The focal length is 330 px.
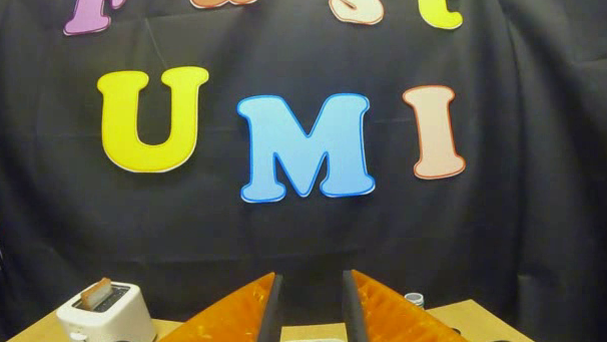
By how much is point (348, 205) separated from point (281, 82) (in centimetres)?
40.8

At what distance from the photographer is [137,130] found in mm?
764

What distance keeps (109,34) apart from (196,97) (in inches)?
14.72

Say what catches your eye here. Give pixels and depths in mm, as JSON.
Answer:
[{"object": "white toaster", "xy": [105, 315], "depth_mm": 443}, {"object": "wooden table", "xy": [492, 326], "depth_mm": 572}, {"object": "booth wall", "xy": [570, 174], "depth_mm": 718}]

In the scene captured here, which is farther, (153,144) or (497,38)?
(497,38)

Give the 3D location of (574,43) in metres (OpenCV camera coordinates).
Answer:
(0.808, -0.416, 0.653)

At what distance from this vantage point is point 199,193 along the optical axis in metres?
0.785

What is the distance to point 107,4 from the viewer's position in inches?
29.68

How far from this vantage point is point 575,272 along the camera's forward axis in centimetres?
64.7

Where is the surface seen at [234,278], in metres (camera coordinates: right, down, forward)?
(-0.176, 0.316, 0.788)

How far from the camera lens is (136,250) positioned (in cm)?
74.5

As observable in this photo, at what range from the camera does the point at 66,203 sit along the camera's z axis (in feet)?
2.327

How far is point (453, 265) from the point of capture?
34.57 inches

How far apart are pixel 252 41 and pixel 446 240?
2.797ft

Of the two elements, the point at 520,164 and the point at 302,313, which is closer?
the point at 302,313

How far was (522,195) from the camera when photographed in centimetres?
90.1

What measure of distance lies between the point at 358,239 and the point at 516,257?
1.891 ft
